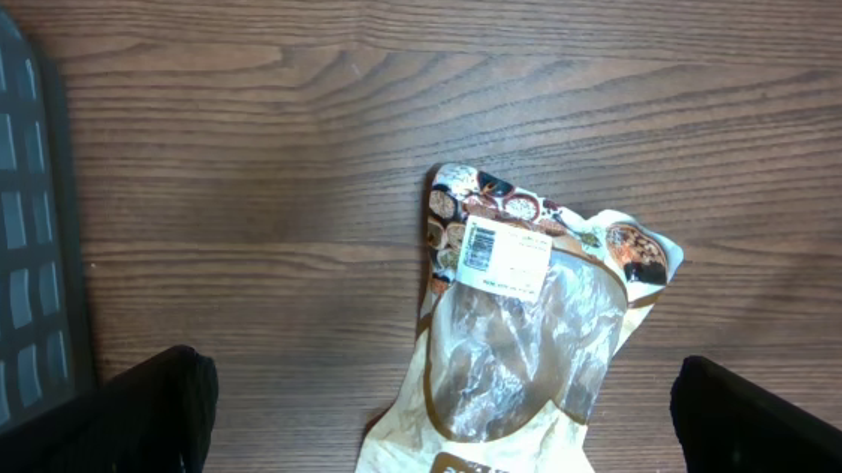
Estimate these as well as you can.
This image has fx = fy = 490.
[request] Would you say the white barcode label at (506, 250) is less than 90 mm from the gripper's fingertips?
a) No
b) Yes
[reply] a) No
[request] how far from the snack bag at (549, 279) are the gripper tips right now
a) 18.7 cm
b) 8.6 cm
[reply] a) 18.7 cm
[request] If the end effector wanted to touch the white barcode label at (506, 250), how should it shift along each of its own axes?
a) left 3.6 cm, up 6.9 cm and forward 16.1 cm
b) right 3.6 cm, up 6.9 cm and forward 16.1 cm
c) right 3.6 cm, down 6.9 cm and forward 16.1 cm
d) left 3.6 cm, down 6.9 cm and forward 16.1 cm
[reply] c) right 3.6 cm, down 6.9 cm and forward 16.1 cm
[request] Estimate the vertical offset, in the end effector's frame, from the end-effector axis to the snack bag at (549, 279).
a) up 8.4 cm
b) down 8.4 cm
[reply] b) down 8.4 cm
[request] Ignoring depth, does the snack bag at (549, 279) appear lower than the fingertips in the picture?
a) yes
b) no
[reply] b) no
